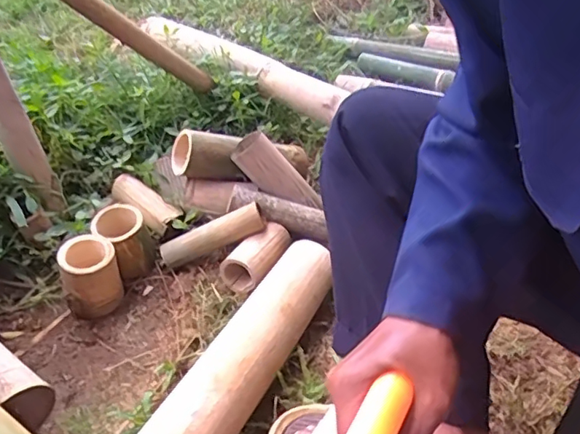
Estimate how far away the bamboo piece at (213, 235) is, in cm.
87.2
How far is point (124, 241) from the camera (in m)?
0.84
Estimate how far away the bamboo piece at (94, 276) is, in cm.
81.8
